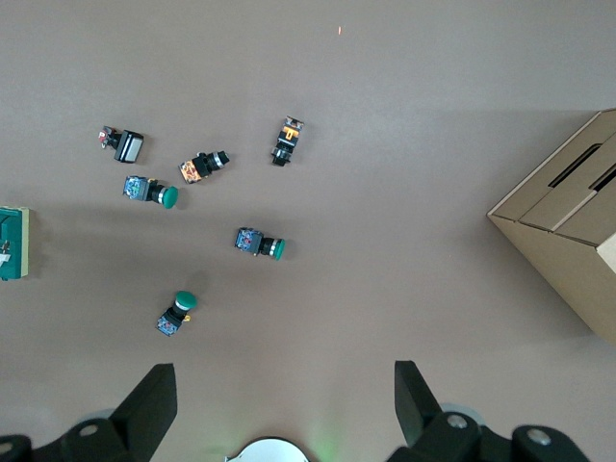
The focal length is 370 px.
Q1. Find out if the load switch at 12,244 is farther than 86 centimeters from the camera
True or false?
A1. false

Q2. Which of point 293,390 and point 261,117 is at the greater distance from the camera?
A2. point 293,390

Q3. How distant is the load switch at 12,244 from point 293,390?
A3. 54.2 centimeters

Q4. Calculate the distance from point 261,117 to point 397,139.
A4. 22.4 centimeters

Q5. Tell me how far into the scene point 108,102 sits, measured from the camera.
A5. 60.0 centimeters

